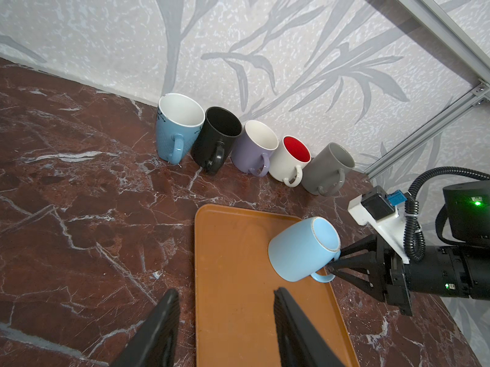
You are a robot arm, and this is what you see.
Which direction, left or right in the image, do you nudge the plain light-blue cup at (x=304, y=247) to move it farther from the blue mug at (x=179, y=113)?
right
Held up as a printed transparency and seen from its reverse side, which side of the black mug at (x=208, y=140) would the plain light-blue cup be on, right or left?
left
